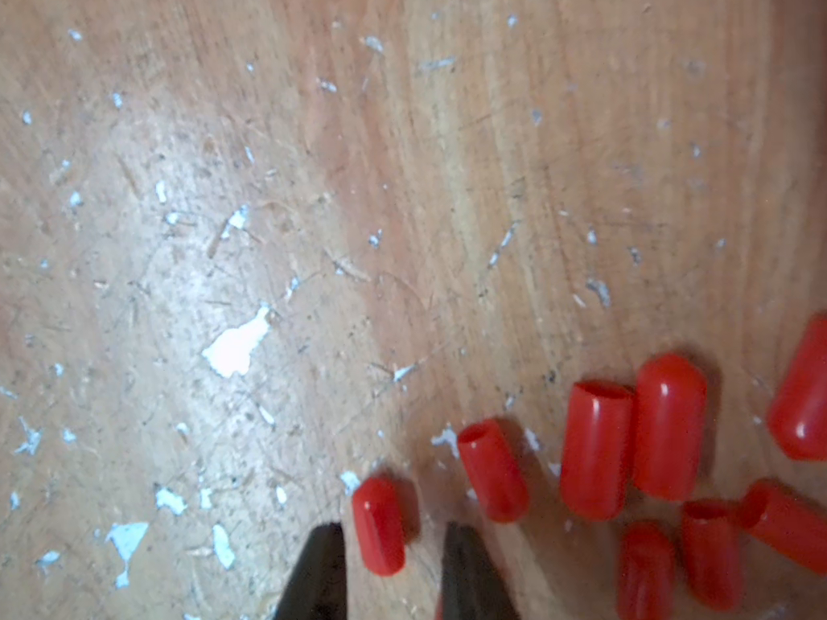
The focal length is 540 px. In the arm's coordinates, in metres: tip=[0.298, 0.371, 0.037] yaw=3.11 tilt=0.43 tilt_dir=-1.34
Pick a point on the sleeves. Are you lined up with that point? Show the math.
Sleeves: at (378, 538)
Going straight down, the gripper lands at: (425, 505)
Error right in the picture ≈ -0.010 m
Error up in the picture ≈ -0.003 m
Picture right, in the arm's axes = (cos(yaw), sin(yaw)) = (cos(3.11), sin(3.11)) = (-1.000, 0.032)
Picture up, in the arm's axes = (-sin(yaw), cos(yaw)) = (-0.032, -1.000)
Move = error right × picture right + error up × picture up = -0.010 × (-1.000, 0.032) + (-0.003) × (-0.032, -1.000) = (0.010, 0.003) m
Goal = tip + move = (0.298, 0.371) + (0.010, 0.003) = (0.308, 0.374) m
Distance to move = √(0.010² + 0.003²) = 0.010 m
Lined up (within 0.02 m)? 0.010 < 0.02, so yes
